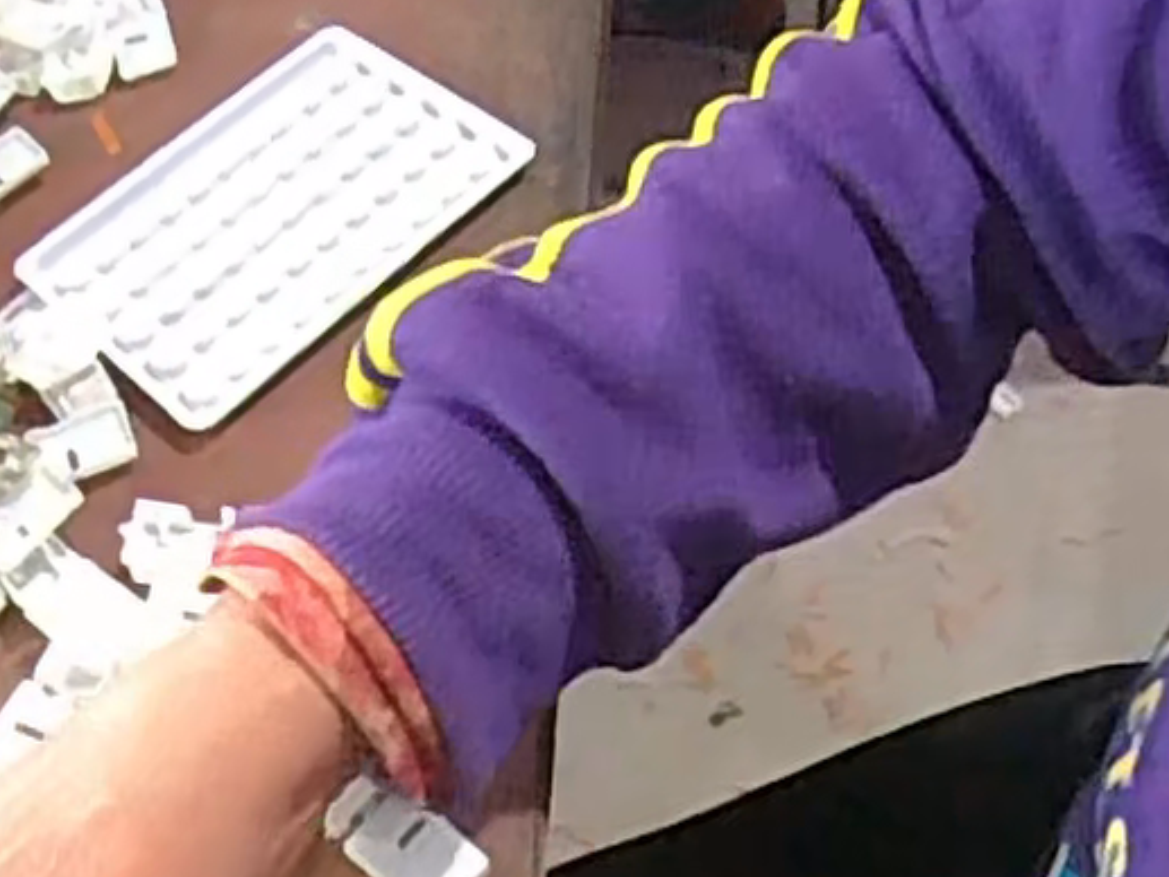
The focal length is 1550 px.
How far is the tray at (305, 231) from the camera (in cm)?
45.7
